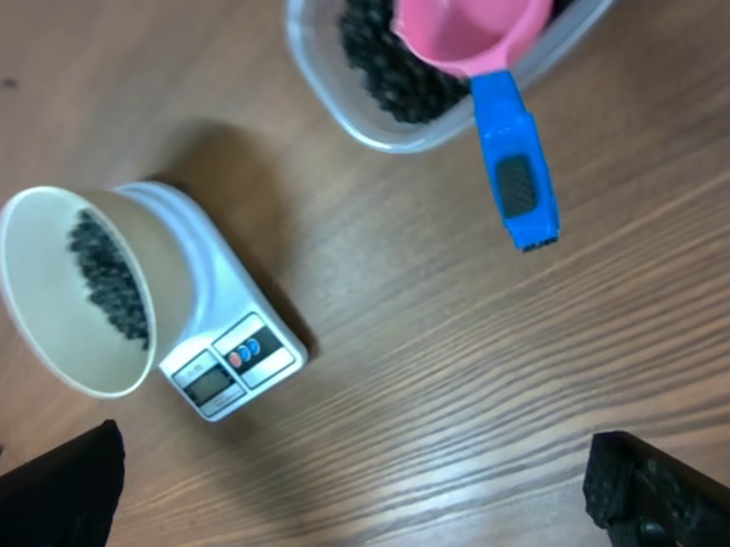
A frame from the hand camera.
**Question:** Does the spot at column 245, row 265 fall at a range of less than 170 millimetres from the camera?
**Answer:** no

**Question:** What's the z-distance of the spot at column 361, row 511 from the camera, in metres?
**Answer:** 0.459

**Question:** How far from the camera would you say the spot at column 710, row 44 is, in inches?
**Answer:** 9.8

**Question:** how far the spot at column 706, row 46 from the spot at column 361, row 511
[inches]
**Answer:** 17.2

